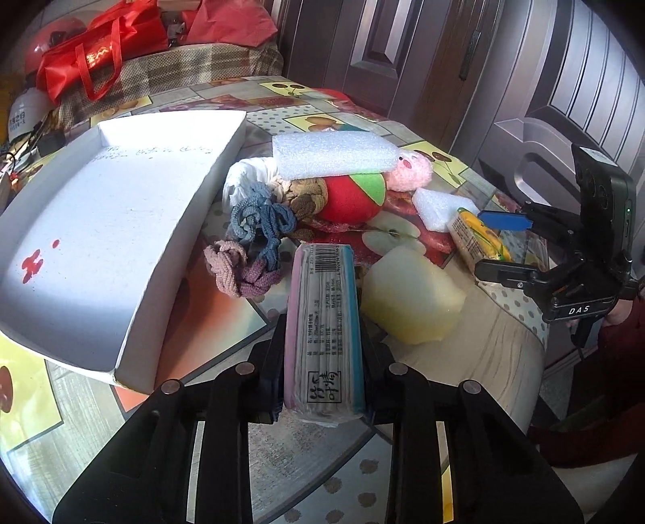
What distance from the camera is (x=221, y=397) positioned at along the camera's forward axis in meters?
0.062

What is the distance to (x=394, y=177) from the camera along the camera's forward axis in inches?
9.14

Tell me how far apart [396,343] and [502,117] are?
669mm

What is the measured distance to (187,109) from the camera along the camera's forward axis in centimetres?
34.7

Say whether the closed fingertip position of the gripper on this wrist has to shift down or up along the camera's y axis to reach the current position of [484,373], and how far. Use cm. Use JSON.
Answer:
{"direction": "down", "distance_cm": 4.3}

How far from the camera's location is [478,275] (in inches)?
6.39

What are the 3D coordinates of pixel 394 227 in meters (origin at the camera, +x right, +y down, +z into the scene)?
(0.069, -0.034, 0.219)

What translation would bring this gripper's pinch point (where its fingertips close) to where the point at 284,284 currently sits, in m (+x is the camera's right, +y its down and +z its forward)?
(-0.023, -0.022, 0.030)

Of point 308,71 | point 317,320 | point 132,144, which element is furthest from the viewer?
point 308,71

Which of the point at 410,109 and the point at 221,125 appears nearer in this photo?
the point at 221,125

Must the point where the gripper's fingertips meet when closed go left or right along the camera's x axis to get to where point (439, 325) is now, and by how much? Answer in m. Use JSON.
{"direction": "right", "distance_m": 0.071}

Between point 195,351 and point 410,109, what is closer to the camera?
point 195,351

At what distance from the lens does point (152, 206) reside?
0.576 ft

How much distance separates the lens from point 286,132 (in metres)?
0.322

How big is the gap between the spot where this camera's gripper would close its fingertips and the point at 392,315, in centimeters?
4.4

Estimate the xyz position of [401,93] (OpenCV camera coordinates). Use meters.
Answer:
(0.255, -0.529, 0.607)

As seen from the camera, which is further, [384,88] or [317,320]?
[384,88]

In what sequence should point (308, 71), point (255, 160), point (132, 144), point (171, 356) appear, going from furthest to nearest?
point (308, 71) > point (132, 144) > point (255, 160) > point (171, 356)

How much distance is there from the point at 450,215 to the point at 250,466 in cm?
26.1

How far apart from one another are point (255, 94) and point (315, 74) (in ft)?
1.577

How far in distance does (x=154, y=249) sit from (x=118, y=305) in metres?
0.050

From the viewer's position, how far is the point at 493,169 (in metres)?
0.516

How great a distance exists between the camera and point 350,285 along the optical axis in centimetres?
9.5

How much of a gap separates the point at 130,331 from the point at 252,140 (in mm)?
285

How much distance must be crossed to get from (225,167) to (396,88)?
0.699m

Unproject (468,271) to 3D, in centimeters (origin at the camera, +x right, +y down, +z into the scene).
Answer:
(14.0, 0.6, 20.2)

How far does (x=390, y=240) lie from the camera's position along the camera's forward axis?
206 millimetres
